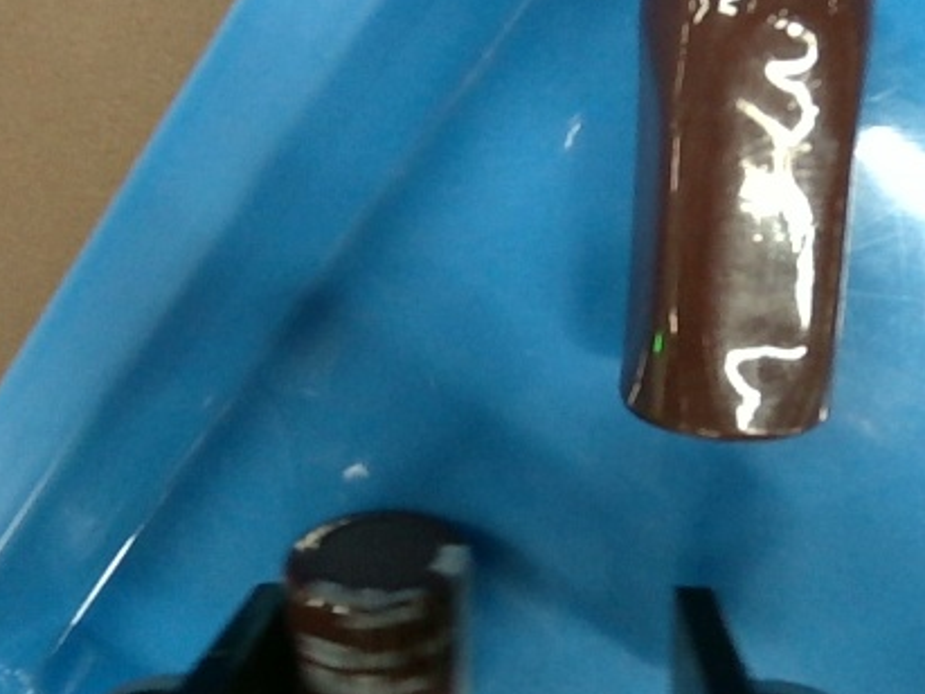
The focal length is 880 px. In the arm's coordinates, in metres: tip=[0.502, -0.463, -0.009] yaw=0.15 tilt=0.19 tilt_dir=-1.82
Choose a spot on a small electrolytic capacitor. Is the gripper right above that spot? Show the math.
Small electrolytic capacitor: at (379, 674)
Spot straight below the gripper: (483, 652)
Offset right in the image: about -0.011 m
Offset up in the image: about 0.018 m (measured in the arm's xy plane; from this camera angle, the point appears below the landing spot)
Image right, in the arm's axes = (cos(yaw), sin(yaw)) = (cos(0.15), sin(0.15)) = (0.989, 0.149)
Image up, in the arm's axes = (-sin(yaw), cos(yaw)) = (-0.149, 0.989)
Move = offset right * image right + offset up * image up = -0.011 * (0.989, 0.149) + 0.018 * (-0.149, 0.989) = (-0.014, 0.016) m
New position = tip + move = (0.502, -0.463) + (-0.014, 0.016) = (0.488, -0.447) m
Distance to move = sqrt((-0.014)^2 + 0.016^2) = 0.021 m
Lined up (within 0.02 m)? 0.021 >= 0.02, so no
